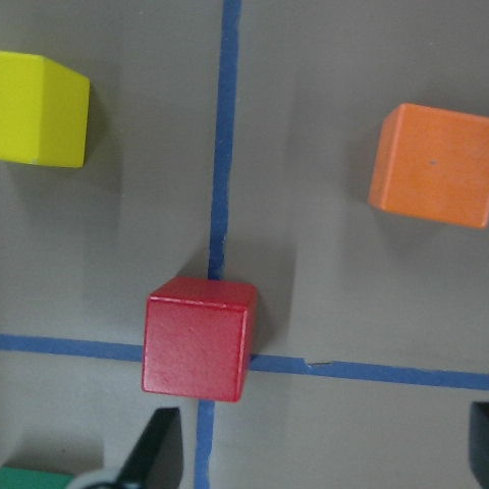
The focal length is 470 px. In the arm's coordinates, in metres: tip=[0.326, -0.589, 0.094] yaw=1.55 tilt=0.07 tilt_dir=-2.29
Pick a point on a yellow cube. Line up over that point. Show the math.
Yellow cube: at (23, 104)
Where the gripper would land: (319, 333)
Error right in the picture ≈ -0.130 m
Error up in the picture ≈ 0.119 m
Picture right, in the arm's axes = (cos(yaw), sin(yaw)) = (cos(1.55), sin(1.55)) = (0.021, 1.000)
Picture up, in the arm's axes = (-sin(yaw), cos(yaw)) = (-1.000, 0.021)
Move = error right * picture right + error up * picture up = -0.130 * (0.021, 1.000) + 0.119 * (-1.000, 0.021) = (-0.122, -0.128) m
Target = tip + move = (0.326, -0.589) + (-0.122, -0.128) = (0.204, -0.717) m
Distance to move = sqrt((-0.122)^2 + (-0.128)^2) = 0.177 m
Lined up already (within 0.02 m)? 0.177 >= 0.02, so no
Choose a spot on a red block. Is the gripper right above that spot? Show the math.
Red block: at (200, 320)
Where the gripper would land: (319, 333)
Error right in the picture ≈ -0.054 m
Error up in the picture ≈ 0.020 m
Picture right, in the arm's axes = (cos(yaw), sin(yaw)) = (cos(1.55), sin(1.55)) = (0.021, 1.000)
Picture up, in the arm's axes = (-sin(yaw), cos(yaw)) = (-1.000, 0.021)
Move = error right * picture right + error up * picture up = -0.054 * (0.021, 1.000) + 0.020 * (-1.000, 0.021) = (-0.021, -0.054) m
Target = tip + move = (0.326, -0.589) + (-0.021, -0.054) = (0.305, -0.643) m
Distance to move = sqrt((-0.021)^2 + (-0.054)^2) = 0.058 m
Lined up (within 0.02 m)? 0.058 >= 0.02, so no
